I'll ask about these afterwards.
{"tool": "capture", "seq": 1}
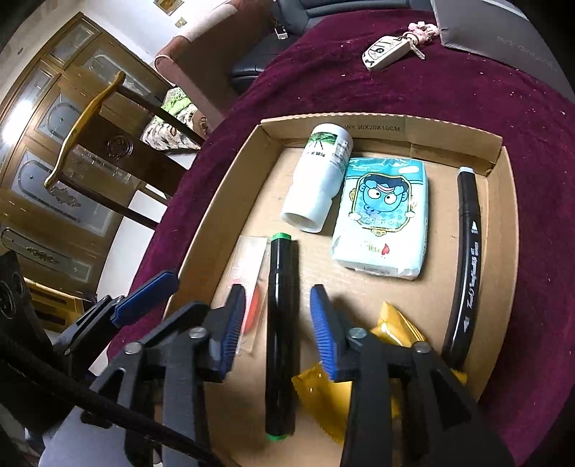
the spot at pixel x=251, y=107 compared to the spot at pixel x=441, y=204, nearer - The spot at pixel x=441, y=204.
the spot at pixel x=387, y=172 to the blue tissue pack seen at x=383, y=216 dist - 3.1 cm.
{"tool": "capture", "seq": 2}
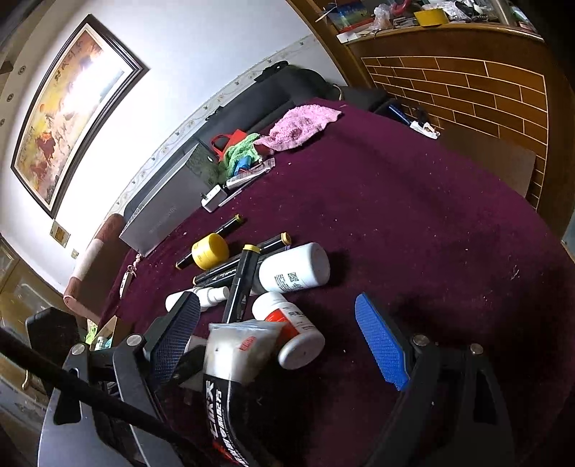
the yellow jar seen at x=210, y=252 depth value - 25.6 cm.
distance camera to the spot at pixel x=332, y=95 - 111.6 cm.
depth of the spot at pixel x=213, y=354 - 12.5 cm.
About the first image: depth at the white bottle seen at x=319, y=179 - 13.3 cm.
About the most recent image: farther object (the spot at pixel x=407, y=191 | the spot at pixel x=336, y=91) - The spot at pixel x=336, y=91.
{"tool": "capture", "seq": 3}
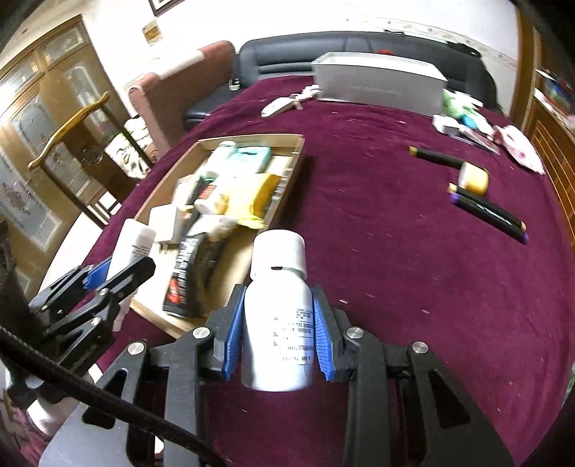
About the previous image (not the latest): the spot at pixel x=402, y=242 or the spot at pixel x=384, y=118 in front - The spot at pixel x=402, y=242.
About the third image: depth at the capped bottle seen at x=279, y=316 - 8.9 cm.
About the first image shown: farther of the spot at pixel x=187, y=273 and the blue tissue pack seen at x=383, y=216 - The spot at pixel x=187, y=273.
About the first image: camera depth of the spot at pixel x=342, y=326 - 8.4 cm.
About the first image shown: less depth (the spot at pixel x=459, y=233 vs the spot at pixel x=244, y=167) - The spot at pixel x=459, y=233.
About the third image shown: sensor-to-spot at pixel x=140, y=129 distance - 163.4 cm.
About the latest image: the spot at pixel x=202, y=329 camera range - 7.9 cm.
